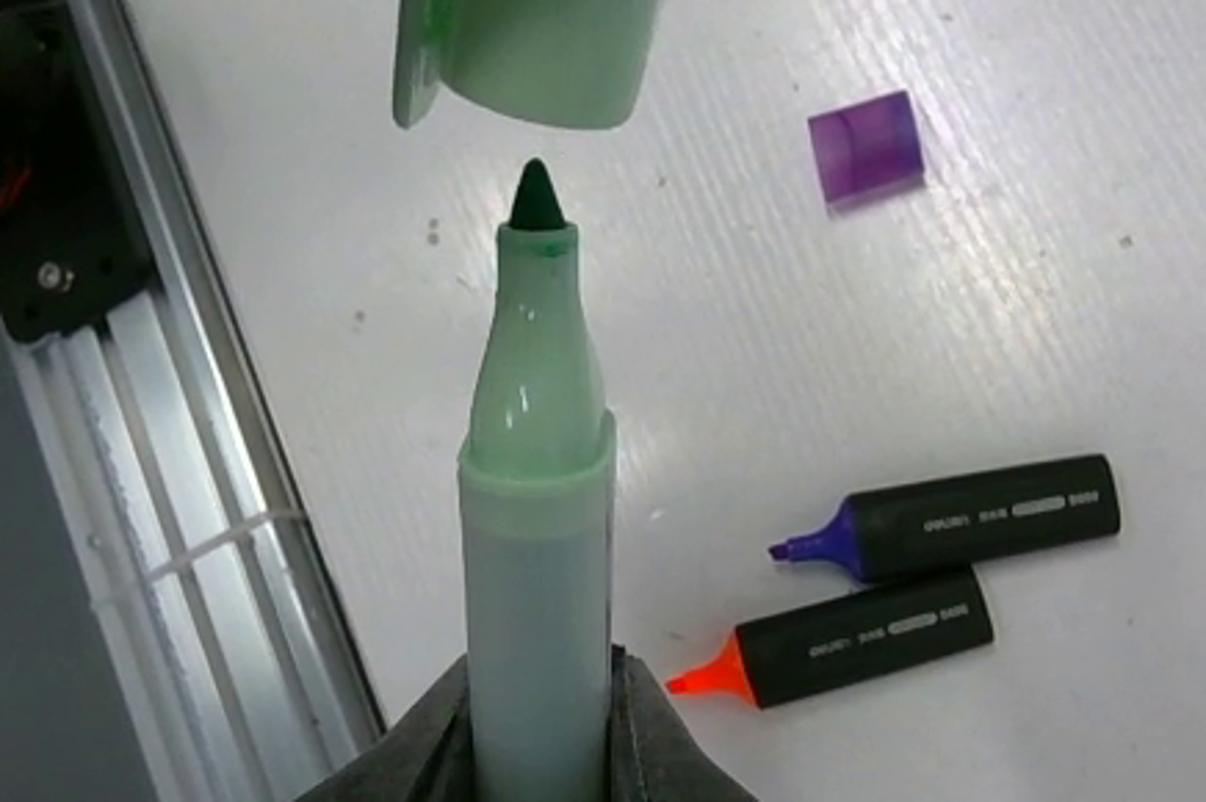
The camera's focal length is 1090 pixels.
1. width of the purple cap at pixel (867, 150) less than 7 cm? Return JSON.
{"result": true}
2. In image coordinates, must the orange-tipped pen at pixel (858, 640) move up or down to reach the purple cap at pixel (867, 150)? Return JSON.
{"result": "up"}
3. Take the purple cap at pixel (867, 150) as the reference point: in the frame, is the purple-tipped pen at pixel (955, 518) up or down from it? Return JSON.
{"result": "down"}
